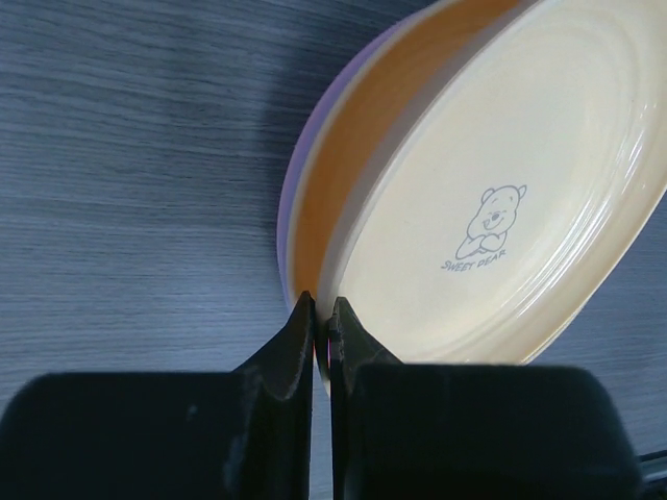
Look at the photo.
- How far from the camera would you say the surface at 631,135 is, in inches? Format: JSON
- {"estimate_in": 7.4}
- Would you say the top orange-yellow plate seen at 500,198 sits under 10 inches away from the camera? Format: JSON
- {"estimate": true}
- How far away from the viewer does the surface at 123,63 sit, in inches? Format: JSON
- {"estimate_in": 5.9}
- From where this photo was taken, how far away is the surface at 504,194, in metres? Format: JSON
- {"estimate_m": 0.178}
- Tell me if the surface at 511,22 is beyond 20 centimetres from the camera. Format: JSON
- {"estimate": false}
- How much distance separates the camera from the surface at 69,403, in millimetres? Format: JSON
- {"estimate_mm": 32}
